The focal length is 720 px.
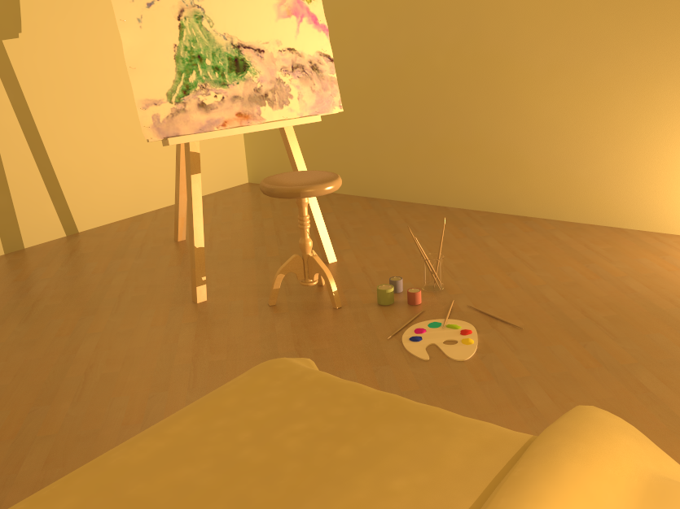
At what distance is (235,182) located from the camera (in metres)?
5.57

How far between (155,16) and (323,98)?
0.88 m

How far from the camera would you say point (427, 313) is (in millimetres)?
3005

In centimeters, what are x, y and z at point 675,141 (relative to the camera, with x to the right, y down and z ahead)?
(172, -58, 368)

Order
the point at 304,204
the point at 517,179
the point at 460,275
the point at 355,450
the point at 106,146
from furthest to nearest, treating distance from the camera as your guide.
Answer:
the point at 106,146 → the point at 517,179 → the point at 460,275 → the point at 304,204 → the point at 355,450

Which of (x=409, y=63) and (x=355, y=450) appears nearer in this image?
(x=355, y=450)

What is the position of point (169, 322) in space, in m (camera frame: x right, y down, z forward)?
(-0.72, 0.29, 3.08)

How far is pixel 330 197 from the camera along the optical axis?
5058 mm

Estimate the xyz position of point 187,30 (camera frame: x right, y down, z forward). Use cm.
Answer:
(-66, -97, 316)

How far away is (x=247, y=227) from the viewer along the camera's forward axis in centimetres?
444

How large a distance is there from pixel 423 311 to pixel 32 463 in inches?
62.5

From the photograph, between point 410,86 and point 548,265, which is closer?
point 548,265

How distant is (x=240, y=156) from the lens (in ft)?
18.3

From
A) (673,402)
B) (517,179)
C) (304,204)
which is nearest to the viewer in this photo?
(673,402)

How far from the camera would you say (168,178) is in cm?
506

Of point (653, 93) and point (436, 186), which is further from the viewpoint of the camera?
point (436, 186)

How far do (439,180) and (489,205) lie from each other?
38 centimetres

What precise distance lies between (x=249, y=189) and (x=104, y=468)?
13.8ft

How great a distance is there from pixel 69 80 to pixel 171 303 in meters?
1.86

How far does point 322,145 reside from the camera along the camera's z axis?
5.11 meters

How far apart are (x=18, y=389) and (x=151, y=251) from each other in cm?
158

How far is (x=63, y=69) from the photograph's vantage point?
4331 millimetres

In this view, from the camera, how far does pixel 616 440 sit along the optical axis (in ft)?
4.11
